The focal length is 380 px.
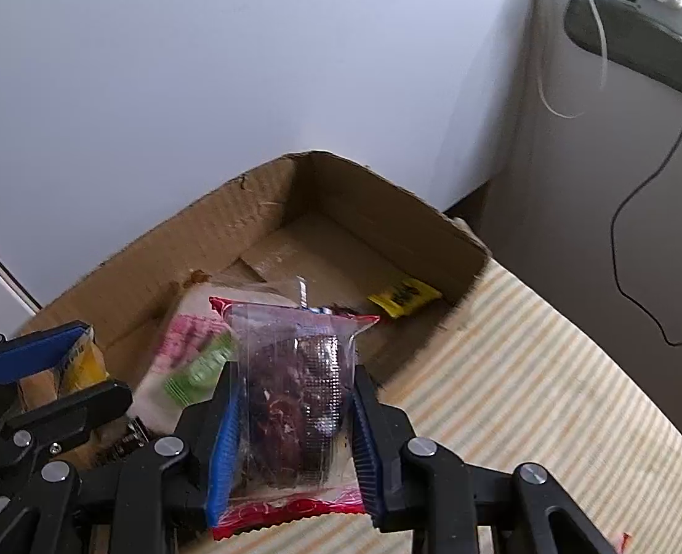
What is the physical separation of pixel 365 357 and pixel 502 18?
40.0 centimetres

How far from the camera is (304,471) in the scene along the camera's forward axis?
0.10 m

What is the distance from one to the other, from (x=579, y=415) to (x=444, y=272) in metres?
0.13

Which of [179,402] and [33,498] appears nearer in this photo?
[33,498]

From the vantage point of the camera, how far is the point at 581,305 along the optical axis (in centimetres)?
51.4

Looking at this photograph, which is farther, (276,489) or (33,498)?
(276,489)

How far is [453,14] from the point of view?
28.9cm

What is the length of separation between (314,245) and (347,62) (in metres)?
0.14

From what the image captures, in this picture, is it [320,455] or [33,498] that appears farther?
[320,455]

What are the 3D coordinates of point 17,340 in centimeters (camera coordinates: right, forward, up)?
(-13.9, 11.8, -2.8)

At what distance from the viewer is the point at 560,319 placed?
239 millimetres

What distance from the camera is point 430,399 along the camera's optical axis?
8.34 inches

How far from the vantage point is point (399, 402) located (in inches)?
8.34

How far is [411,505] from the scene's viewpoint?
67 mm

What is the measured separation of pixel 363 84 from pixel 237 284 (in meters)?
0.19

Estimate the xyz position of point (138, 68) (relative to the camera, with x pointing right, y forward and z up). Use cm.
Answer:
(-10.7, 16.4, 11.7)

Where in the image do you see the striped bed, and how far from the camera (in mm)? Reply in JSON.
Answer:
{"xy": [563, 414], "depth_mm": 197}

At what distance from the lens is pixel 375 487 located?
0.07 meters
